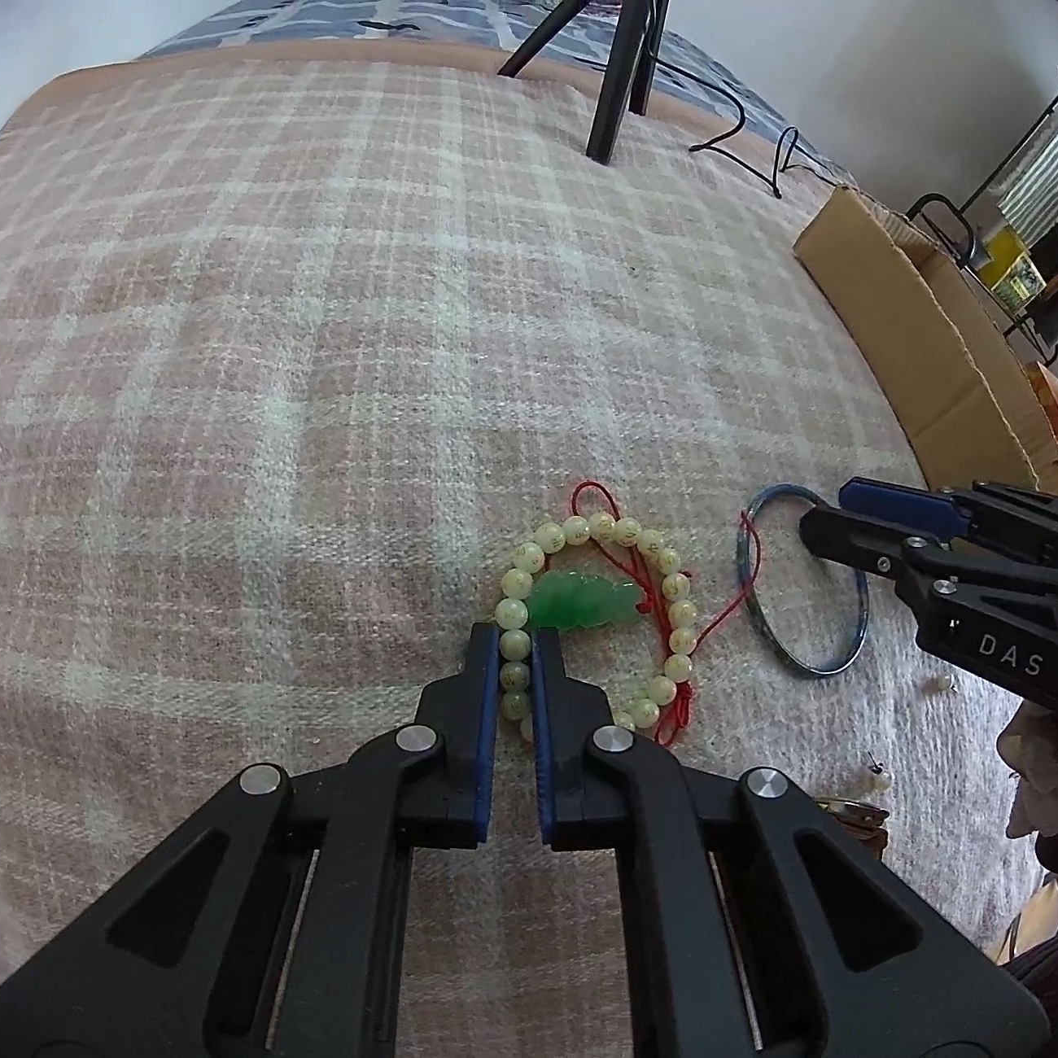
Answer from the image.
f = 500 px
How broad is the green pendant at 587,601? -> 1.4 cm
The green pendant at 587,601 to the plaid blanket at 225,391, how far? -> 11.4 cm
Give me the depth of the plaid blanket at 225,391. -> 12.3 cm
